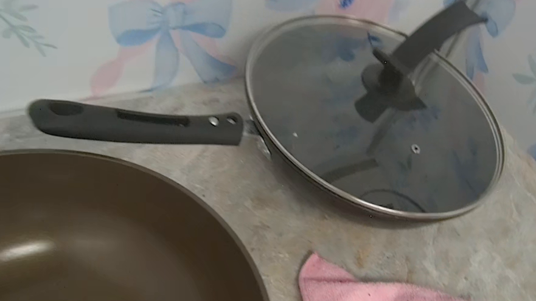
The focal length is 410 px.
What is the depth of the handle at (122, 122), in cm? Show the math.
Physical size: about 16.8 cm
Edges: (29, 116), (243, 132)
Apparent size = sqrt((243 - 29)^2 + (132 - 116)^2) = 215 px
Depth = focal length * physical size / apparent size = 410 * 16.8 / 215 = 32.0 cm
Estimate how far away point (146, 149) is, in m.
0.453
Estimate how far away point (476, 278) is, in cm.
47.6
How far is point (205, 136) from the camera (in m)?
0.373
